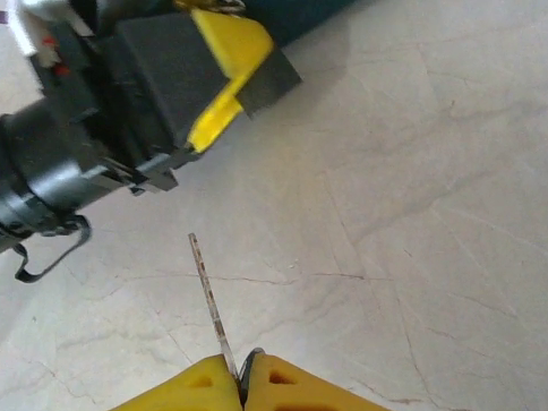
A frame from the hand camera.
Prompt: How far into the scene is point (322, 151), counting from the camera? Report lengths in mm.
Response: About 237 millimetres

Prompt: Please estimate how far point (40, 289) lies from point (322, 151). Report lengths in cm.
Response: About 25.5 centimetres

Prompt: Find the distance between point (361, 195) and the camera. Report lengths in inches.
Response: About 8.6 inches

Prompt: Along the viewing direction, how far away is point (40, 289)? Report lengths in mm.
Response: About 340 millimetres

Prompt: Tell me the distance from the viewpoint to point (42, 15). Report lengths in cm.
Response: About 19.9 centimetres

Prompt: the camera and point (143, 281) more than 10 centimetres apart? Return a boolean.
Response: True

